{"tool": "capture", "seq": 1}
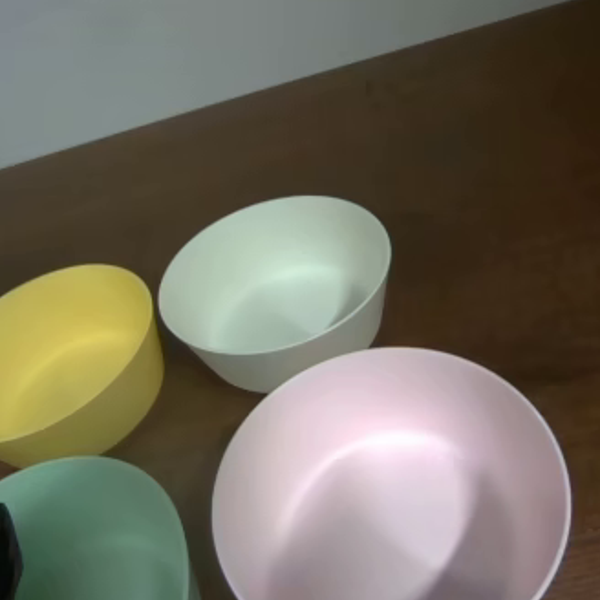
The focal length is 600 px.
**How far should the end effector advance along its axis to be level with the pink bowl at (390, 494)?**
12.0 cm

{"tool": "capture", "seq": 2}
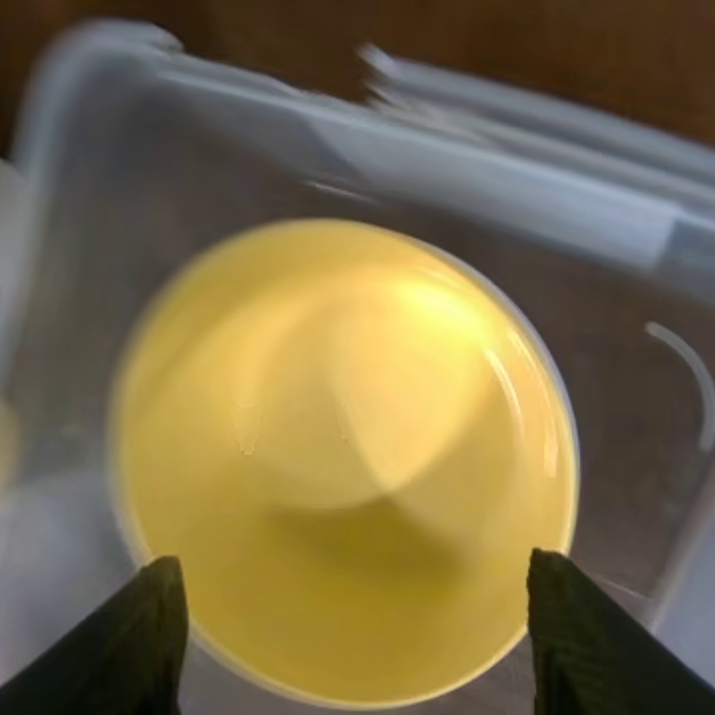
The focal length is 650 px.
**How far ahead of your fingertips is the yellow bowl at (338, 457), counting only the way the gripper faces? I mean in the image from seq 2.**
9.7 cm

